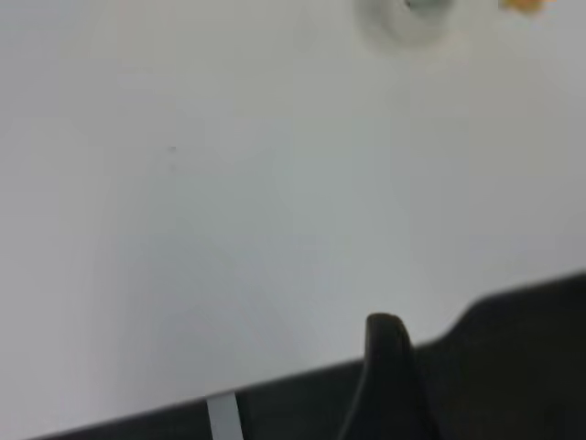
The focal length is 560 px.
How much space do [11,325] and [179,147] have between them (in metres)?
0.22

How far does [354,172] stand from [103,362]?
0.28m

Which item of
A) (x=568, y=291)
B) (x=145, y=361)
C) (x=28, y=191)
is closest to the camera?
(x=145, y=361)

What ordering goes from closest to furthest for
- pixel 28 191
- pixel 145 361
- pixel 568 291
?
pixel 145 361 < pixel 28 191 < pixel 568 291

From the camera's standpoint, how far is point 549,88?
568mm

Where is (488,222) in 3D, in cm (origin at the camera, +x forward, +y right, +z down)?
(51.5, 17.3, -0.4)

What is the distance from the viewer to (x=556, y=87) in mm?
568

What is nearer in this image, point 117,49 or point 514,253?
point 514,253

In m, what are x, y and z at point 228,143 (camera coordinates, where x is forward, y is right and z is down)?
(0.556, -0.070, -0.083)

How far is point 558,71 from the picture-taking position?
1.886ft

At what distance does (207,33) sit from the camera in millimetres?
609

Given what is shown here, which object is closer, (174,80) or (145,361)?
(145,361)

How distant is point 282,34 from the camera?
0.60 meters

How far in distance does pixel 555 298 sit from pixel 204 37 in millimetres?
1270

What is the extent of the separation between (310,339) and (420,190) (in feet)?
0.58

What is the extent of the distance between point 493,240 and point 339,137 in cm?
17.5

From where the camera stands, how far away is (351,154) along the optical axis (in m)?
0.55

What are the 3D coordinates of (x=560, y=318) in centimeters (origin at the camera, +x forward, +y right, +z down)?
(149.8, 69.1, 24.3)

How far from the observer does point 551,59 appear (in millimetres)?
581

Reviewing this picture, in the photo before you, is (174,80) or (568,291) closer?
(174,80)

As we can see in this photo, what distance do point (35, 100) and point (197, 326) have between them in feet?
0.98

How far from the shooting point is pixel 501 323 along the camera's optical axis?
1507mm

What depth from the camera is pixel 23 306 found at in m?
0.50
